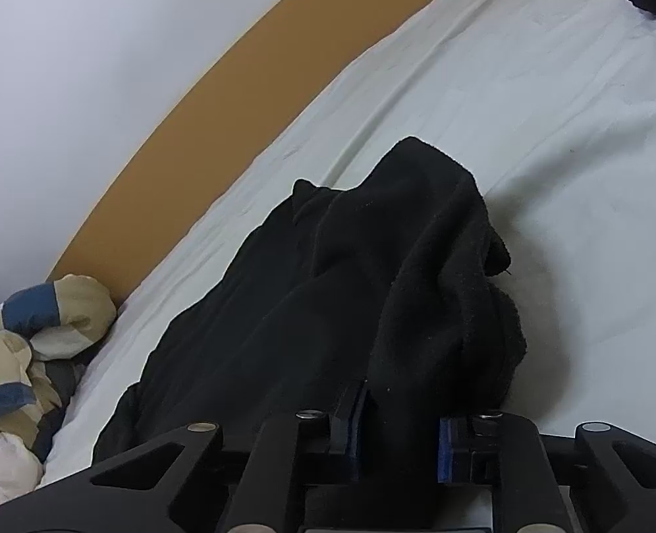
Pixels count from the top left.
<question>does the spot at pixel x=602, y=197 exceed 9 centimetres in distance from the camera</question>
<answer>Yes.</answer>
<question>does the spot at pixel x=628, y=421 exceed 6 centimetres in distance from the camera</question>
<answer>Yes.</answer>
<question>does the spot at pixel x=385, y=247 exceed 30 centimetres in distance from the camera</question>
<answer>No.</answer>
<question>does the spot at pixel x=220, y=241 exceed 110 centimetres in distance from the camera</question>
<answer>No.</answer>
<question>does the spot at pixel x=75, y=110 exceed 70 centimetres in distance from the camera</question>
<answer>Yes.</answer>
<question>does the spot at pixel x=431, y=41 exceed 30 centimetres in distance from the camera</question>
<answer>Yes.</answer>
